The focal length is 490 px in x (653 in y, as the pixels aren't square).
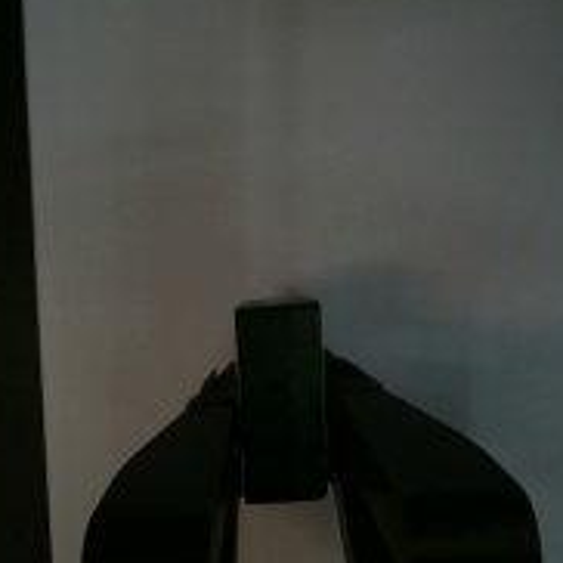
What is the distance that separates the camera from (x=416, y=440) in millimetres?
90

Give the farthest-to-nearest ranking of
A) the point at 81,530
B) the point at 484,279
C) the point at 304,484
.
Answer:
the point at 81,530 > the point at 484,279 > the point at 304,484

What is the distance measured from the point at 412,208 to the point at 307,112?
0.041m

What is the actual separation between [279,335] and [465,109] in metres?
0.091

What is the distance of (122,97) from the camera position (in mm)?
170

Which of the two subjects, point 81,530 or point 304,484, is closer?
point 304,484

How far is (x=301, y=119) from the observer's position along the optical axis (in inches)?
6.31

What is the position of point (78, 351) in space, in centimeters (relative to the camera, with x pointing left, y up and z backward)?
(7.5, -1.9, -17.4)

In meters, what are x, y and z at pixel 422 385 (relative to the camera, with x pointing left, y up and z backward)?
(-0.045, -0.025, -0.155)

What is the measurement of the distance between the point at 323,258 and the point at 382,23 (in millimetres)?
58

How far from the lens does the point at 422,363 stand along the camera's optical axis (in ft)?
0.508

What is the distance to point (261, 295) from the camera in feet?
0.534

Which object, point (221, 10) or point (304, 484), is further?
point (221, 10)

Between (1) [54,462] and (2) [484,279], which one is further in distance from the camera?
(1) [54,462]

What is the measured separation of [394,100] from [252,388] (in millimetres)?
91

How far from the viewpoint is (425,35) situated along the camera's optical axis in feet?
0.507

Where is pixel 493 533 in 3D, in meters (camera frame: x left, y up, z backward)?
(-0.031, -0.028, -0.071)

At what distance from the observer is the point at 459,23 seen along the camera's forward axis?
153 millimetres

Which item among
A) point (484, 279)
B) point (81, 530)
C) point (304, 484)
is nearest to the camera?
point (304, 484)

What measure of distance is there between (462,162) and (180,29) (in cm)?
9.8

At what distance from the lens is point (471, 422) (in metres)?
0.152

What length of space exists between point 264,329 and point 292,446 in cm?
1.9

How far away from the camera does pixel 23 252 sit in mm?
177
